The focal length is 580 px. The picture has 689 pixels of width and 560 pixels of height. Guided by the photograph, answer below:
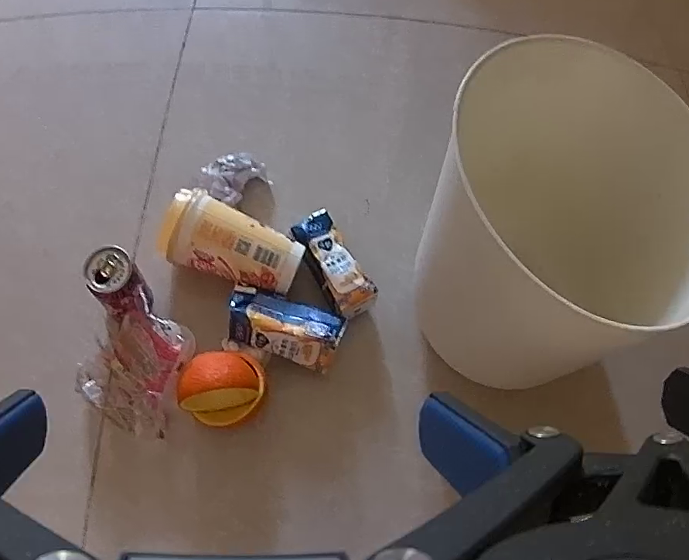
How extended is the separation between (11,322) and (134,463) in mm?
215

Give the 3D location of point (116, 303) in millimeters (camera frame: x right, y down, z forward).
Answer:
(-216, 23, 522)

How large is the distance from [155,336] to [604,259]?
0.45m

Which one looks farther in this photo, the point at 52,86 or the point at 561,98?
the point at 52,86

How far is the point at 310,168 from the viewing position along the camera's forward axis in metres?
0.66

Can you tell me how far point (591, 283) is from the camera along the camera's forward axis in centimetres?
57.7

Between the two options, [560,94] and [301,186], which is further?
[301,186]

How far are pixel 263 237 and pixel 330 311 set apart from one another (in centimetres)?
10.3

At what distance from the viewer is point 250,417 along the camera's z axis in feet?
1.70

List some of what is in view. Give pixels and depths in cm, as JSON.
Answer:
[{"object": "yellow cup", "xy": [233, 244], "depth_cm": 54.3}, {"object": "red can", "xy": [124, 298], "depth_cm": 51.8}, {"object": "white bin", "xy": [573, 220], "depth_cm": 57.0}]

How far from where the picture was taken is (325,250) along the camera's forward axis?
0.57m

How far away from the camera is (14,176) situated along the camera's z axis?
62.5cm

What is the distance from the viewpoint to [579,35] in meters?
0.80

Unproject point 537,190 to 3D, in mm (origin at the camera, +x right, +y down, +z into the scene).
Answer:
(199, -88, 564)

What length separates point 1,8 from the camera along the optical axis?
737mm

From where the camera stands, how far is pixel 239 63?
2.338ft

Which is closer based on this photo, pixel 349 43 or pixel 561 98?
pixel 561 98

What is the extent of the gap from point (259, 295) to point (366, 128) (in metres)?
0.26
